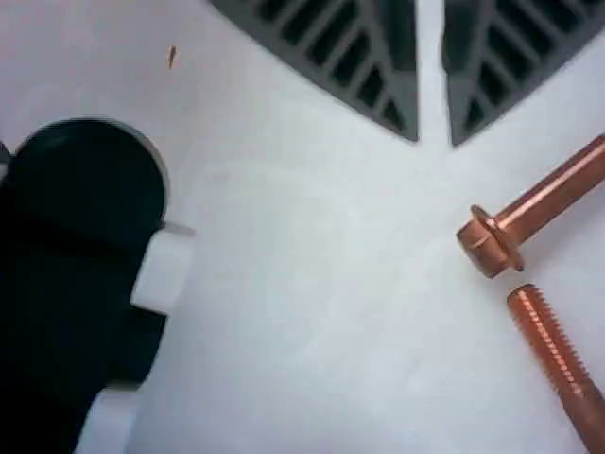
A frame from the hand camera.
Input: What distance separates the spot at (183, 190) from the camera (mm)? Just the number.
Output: 232
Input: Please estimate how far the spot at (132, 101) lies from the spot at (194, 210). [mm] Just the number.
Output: 63
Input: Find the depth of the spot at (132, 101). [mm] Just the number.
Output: 216
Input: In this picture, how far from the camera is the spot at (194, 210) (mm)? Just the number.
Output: 235
